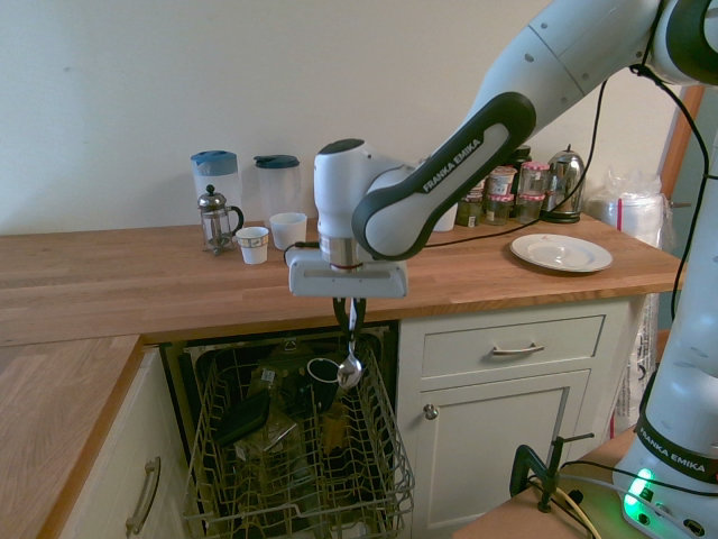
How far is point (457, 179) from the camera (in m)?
0.532
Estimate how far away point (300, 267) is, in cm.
74.3
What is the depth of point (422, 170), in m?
0.536
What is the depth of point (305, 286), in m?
0.761
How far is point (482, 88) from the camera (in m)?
0.535
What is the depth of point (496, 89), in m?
0.512
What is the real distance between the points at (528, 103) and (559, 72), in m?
0.044
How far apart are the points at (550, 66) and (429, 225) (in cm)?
21.9
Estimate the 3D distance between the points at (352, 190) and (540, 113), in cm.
25.9
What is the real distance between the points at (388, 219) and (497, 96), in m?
0.185
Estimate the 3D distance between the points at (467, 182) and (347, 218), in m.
0.199
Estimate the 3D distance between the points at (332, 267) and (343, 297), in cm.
6.2
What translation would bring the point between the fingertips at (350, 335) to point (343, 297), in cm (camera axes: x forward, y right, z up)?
-5.5, -1.0, 7.3
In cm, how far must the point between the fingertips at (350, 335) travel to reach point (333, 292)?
10.8
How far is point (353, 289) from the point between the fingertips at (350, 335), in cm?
11.5
